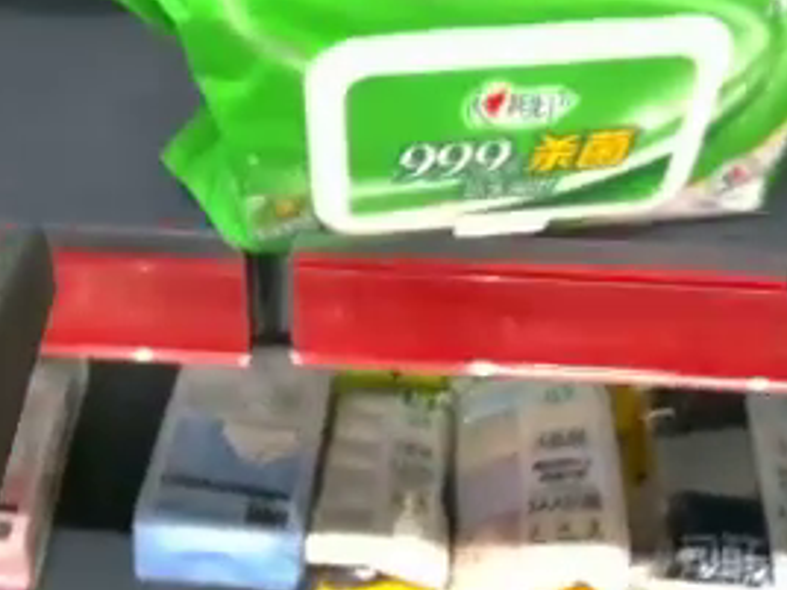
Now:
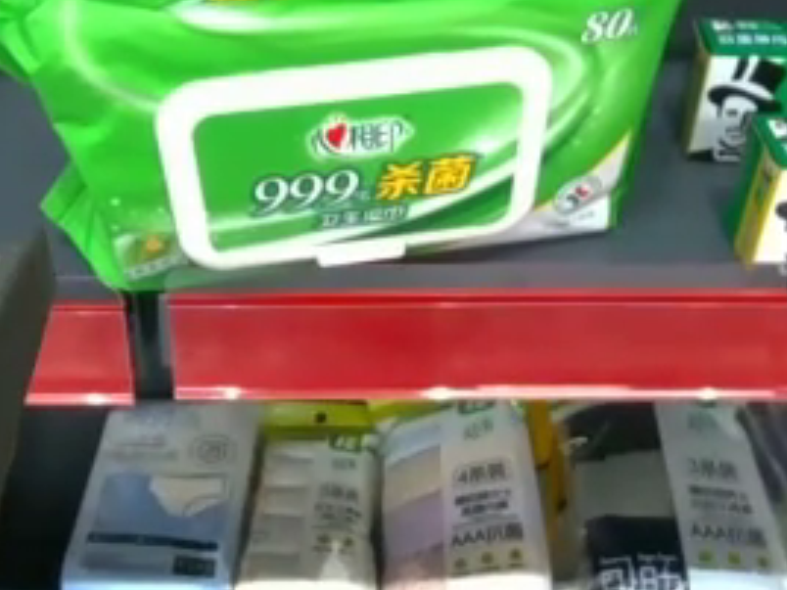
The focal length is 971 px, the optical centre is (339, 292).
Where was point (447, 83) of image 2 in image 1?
[619, 53]
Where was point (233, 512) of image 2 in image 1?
[306, 463]
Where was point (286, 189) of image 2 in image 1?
[433, 156]
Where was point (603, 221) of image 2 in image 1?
[752, 204]
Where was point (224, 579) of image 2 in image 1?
[296, 530]
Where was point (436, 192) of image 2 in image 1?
[589, 166]
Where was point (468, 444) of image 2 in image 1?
[547, 409]
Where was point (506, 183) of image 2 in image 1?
[663, 160]
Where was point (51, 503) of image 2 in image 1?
[127, 439]
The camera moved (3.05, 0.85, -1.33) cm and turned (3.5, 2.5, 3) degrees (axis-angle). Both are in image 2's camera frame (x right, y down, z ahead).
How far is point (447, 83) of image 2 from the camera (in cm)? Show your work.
In image 1: (619, 53)
Lens distortion: small
Without the rotation = (619, 53) rotated by (-3.5, -2.5, -3) degrees = (559, 105)
Parallax in x = 559 − 447 = 112 px
Pixels from centre = 559 − 339 = 220 px
Depth = (focal length × move right − pixels from centre × move ahead) ÷ parallax = (971 × 3.05 − 220 × (-1.33)) ÷ 112 = (2961.55 − (-292.6)) ÷ 112 = 3254.15 ÷ 112 = 29.1 cm
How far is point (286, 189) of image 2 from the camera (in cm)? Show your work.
In image 1: (433, 156)
Lens distortion: small
Without the rotation = (433, 156) rotated by (-3.5, -2.5, -3) degrees = (384, 213)
Parallax in x = 384 − 286 = 98 px
Pixels from centre = 384 − 339 = 45 px
Depth = (focal length × move right − pixels from centre × move ahead) ÷ parallax = (971 × 3.05 − 45 × (-1.33)) ÷ 98 = (2961.55 − (-59.85)) ÷ 98 = 3021.4 ÷ 98 = 30.8 cm
